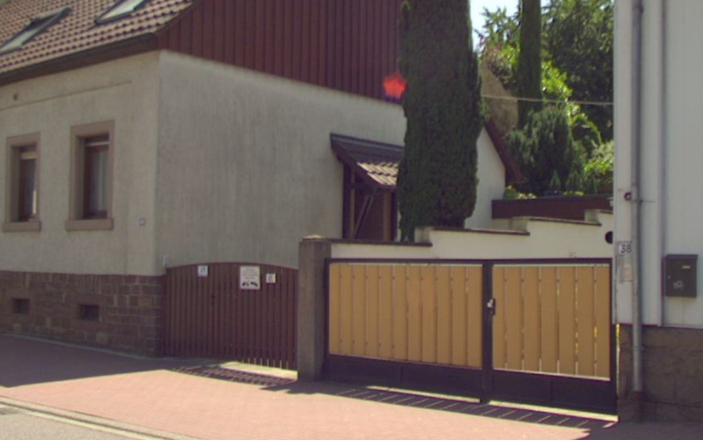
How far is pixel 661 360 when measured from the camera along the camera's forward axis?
26.3ft

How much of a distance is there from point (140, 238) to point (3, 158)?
15.1ft

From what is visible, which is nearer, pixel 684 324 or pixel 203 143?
pixel 684 324

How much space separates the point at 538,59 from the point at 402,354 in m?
20.1

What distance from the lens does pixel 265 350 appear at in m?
11.5

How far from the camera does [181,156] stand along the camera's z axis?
1344cm

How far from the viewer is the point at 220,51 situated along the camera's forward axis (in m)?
14.0

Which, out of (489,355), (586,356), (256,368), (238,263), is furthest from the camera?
(238,263)

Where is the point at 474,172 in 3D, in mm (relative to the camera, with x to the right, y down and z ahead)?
(1846, -681, 13170)

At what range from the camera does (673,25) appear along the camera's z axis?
26.6ft

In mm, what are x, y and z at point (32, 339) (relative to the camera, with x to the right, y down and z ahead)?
(-5536, 2015, 15190)

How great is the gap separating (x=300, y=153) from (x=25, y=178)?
5179 millimetres

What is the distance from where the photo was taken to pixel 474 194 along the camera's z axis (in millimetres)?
13153

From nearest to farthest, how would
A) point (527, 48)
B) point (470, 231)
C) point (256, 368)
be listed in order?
point (256, 368), point (470, 231), point (527, 48)

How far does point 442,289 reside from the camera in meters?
9.78

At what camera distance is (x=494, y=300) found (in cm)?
925

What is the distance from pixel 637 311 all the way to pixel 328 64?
30.2ft

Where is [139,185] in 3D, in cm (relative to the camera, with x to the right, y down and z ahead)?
(-321, -52, 1330)

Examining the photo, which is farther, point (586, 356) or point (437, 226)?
point (437, 226)

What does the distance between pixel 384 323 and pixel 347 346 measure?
25.0 inches

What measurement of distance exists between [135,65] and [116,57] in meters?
0.43

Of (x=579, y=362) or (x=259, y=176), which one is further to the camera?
(x=259, y=176)

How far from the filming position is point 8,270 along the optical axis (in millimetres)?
15907
